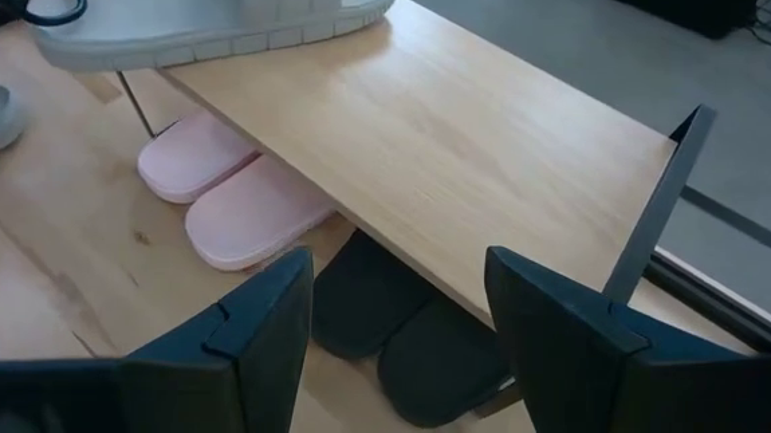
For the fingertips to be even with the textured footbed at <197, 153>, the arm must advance 31.2 cm.
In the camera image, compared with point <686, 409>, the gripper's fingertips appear higher.
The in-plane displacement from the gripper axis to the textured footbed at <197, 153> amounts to 17.8 cm to the left and 5.9 cm down.
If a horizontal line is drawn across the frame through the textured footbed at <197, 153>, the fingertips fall below it.
